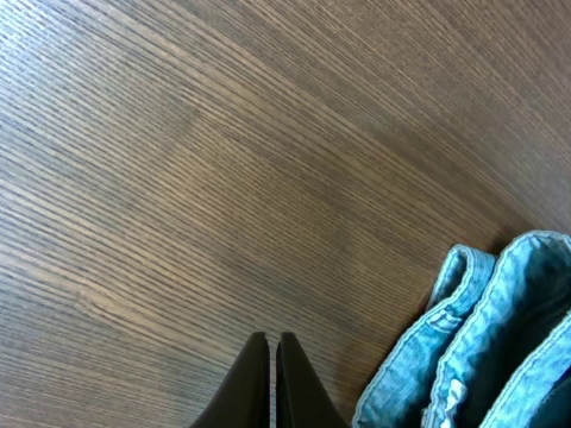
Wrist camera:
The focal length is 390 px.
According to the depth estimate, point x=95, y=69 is 14.7 centimetres from the camera.
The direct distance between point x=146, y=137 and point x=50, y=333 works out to 9.5 centimetres.
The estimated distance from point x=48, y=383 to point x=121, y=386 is 3.2 centimetres.
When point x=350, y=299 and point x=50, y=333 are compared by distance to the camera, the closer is point x=50, y=333.
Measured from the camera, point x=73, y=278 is 16.2 centimetres away.
